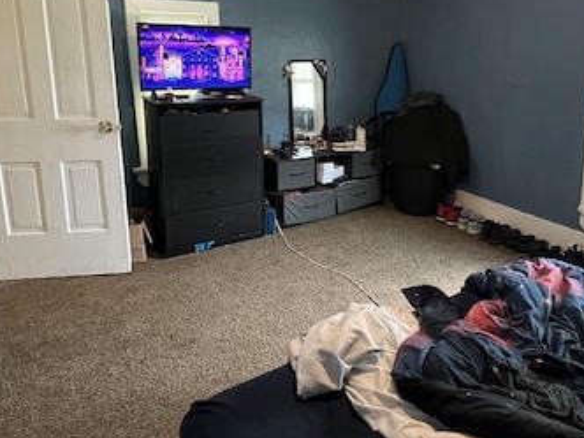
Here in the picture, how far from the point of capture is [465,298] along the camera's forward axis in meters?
1.62

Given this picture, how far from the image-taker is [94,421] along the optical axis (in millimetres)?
1982

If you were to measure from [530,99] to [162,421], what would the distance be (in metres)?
2.83

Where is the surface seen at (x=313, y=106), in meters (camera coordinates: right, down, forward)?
(0.21, -1.02, 4.10)

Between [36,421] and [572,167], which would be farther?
[572,167]

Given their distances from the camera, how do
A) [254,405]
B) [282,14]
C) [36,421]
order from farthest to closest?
[282,14], [36,421], [254,405]

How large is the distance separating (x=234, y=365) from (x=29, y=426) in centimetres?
75

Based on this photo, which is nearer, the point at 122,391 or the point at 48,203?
the point at 122,391

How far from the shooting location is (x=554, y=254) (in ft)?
9.35

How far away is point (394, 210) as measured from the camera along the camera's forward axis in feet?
13.2

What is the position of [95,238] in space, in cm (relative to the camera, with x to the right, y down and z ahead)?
(-115, 8, 305)

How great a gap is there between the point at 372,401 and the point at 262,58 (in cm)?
315

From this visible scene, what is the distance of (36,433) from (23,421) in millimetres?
100

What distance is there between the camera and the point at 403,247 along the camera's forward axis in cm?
330

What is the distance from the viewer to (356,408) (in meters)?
1.24

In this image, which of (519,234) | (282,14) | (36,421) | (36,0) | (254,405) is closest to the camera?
(254,405)

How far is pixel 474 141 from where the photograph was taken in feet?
11.7

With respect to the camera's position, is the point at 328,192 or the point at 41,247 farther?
the point at 328,192

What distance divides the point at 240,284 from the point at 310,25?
2.31 meters

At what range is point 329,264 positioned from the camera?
309 cm

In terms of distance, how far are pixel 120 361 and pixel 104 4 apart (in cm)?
188

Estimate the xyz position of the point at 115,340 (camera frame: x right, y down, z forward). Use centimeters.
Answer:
(-80, 54, 245)

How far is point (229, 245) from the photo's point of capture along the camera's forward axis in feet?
11.4
